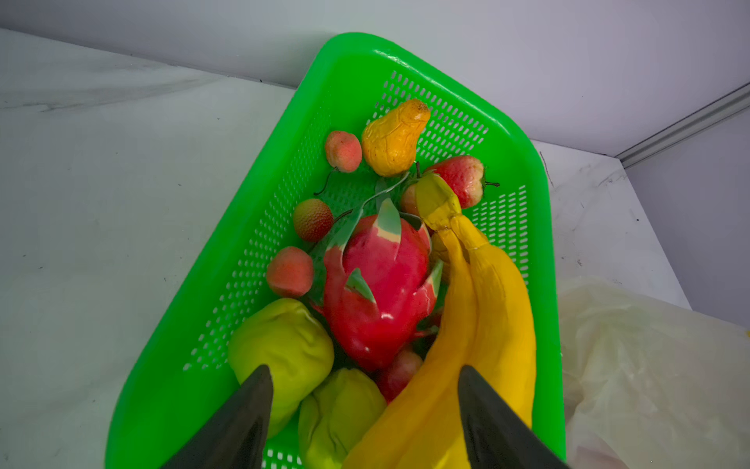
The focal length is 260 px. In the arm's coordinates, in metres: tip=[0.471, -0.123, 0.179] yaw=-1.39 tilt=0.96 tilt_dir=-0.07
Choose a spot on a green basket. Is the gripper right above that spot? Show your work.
Green basket: pixel (544, 243)
Going straight down, the gripper lands at: (318, 377)
Gap right in the image ≈ 0.206 m
Gap up in the image ≈ 0.106 m
Image right, in the arm's axes = (cos(yaw), sin(yaw)) = (cos(-1.39), sin(-1.39)) = (0.180, -0.984)
Image up, in the arm's axes = (-sin(yaw), cos(yaw)) = (0.984, 0.180)
Move = gap right × image right + gap up × image up = 0.206 × (0.180, -0.984) + 0.106 × (0.984, 0.180) = (0.141, -0.184) m
Goal = tip + move = (0.471, -0.123) + (0.141, -0.184) = (0.612, -0.307) m
Length of the move = √(0.141² + (-0.184)²) = 0.232 m
Lined up (within 0.02 m)? 0.232 ≥ 0.02, so no
